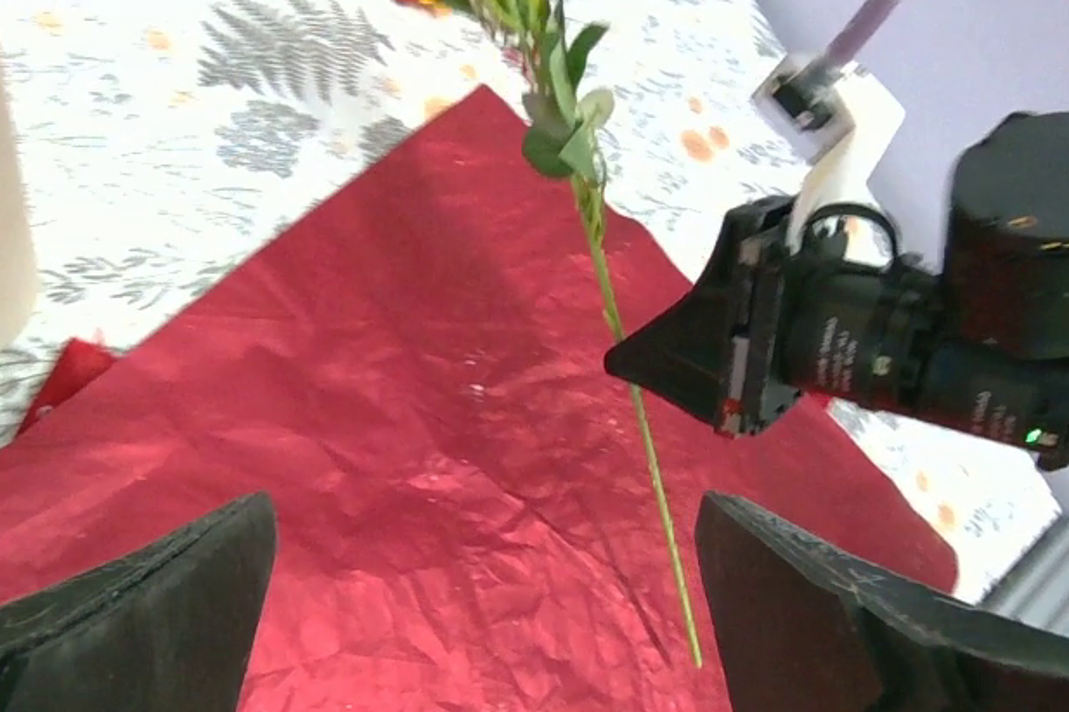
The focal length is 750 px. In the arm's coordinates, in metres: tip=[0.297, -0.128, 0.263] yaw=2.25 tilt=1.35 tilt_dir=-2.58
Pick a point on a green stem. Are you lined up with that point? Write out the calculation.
Green stem: at (588, 193)
Going straight down, the gripper lands at: (252, 665)
Error right in the image ≈ 0.112 m
Error up in the image ≈ 0.225 m
Image right, in the arm's axes = (cos(yaw), sin(yaw)) = (cos(2.25), sin(2.25)) = (-0.628, 0.778)
Image up, in the arm's axes = (-sin(yaw), cos(yaw)) = (-0.778, -0.628)
Move = error right × image right + error up × image up = 0.112 × (-0.628, 0.778) + 0.225 × (-0.778, -0.628) = (-0.245, -0.054) m
New position = tip + move = (0.297, -0.128) + (-0.245, -0.054) = (0.052, -0.182) m
Distance to move = √((-0.245)² + (-0.054)²) = 0.251 m
Lined up (within 0.02 m)? 0.251 ≥ 0.02, so no
